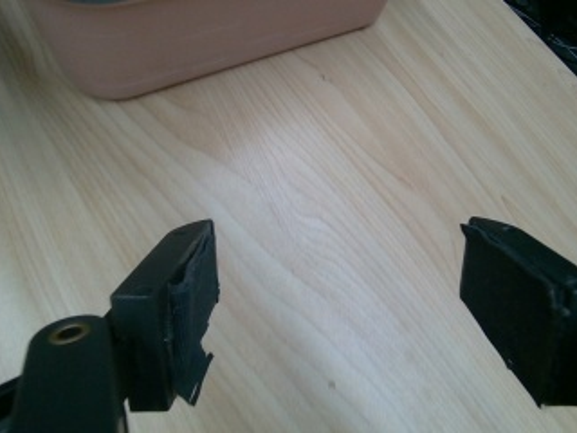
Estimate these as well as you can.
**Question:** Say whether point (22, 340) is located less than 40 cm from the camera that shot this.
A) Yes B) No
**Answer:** A)

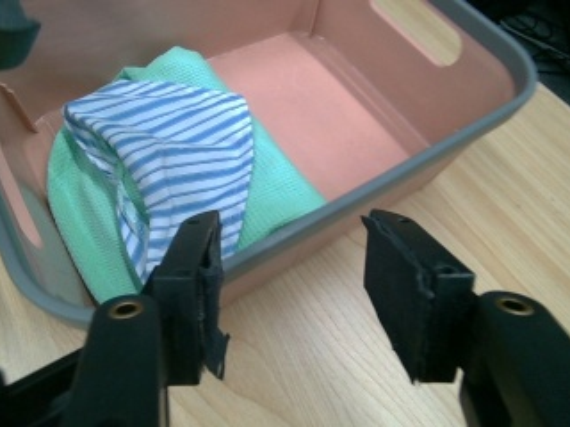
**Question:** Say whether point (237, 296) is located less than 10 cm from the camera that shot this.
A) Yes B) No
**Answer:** B)

